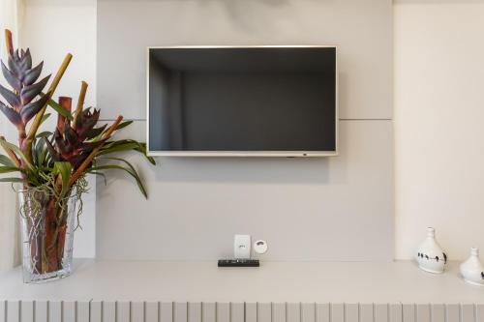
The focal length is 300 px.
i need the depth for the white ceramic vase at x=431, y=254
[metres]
1.36
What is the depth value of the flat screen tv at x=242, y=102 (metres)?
1.43
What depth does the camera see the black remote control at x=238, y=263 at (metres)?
1.41
